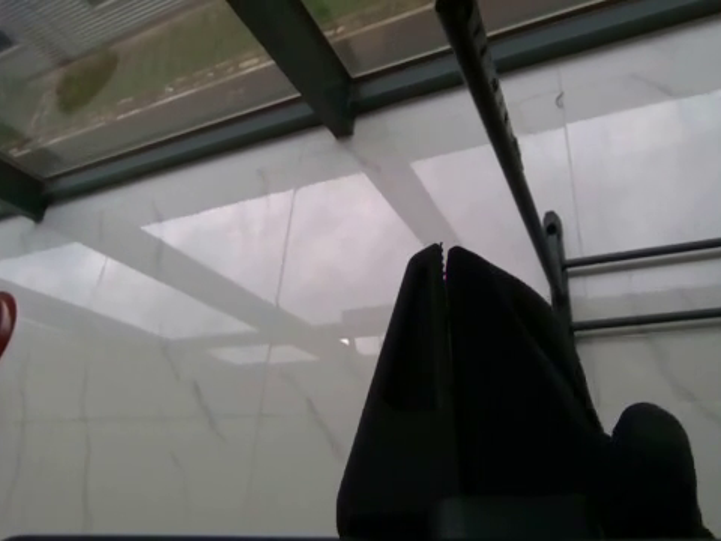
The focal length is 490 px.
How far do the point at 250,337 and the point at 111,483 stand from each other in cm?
53.5

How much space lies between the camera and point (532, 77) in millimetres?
1151

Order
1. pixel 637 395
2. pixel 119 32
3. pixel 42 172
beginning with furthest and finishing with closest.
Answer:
1. pixel 42 172
2. pixel 119 32
3. pixel 637 395

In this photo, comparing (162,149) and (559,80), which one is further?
(162,149)

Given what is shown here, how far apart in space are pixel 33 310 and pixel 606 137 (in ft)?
5.987

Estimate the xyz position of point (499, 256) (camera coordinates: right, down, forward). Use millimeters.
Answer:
(300, -31, 1040)

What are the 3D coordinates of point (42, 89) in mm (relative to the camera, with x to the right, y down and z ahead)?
(-900, -516, 1463)

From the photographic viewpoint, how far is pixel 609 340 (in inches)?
34.56

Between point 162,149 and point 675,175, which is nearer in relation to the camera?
point 675,175

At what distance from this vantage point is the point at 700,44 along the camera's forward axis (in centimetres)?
98.3

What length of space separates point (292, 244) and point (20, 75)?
893 millimetres

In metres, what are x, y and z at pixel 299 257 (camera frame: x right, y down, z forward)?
(-0.157, -0.034, 1.302)

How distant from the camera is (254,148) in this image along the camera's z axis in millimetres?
1526

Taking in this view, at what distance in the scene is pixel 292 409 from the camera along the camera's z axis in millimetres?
1158

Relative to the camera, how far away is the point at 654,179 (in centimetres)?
93.7

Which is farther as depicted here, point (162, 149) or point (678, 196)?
point (162, 149)

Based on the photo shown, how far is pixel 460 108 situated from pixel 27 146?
55.93 inches

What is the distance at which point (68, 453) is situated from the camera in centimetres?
143.7

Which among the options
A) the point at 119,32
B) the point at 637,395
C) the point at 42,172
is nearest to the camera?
the point at 637,395

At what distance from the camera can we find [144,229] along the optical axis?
1622 millimetres

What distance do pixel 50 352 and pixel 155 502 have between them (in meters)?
0.674

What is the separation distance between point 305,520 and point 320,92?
0.989m

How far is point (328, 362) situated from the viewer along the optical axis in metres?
1.156
